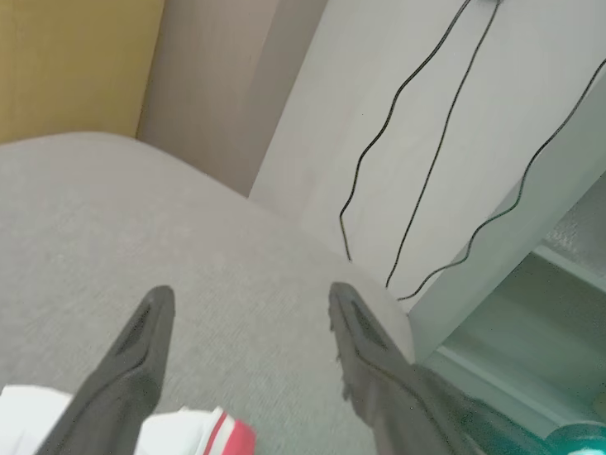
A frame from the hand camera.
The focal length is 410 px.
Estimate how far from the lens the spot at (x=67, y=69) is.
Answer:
I'd say 0.557 m.
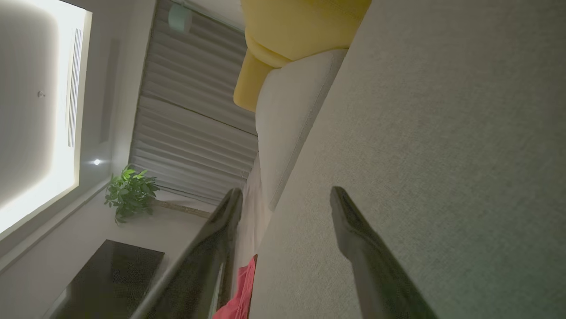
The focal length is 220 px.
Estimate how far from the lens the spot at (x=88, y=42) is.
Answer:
I'd say 2.273 m.
